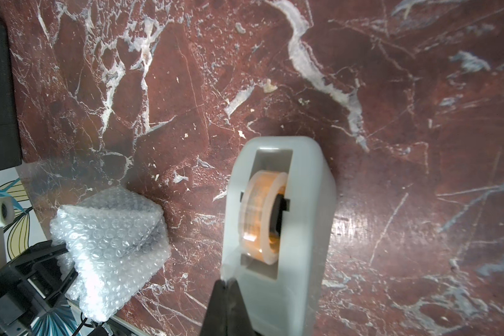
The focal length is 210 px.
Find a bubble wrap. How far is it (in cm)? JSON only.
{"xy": [113, 232], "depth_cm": 22.2}
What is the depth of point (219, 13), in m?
0.165
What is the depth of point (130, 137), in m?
0.271
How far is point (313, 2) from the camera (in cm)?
13.2
